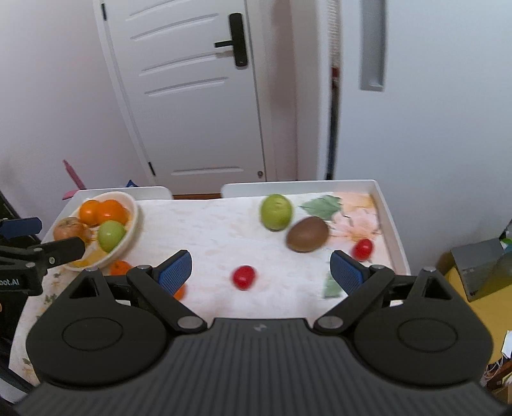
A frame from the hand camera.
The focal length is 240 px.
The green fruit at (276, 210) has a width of 4.9 centimetres.
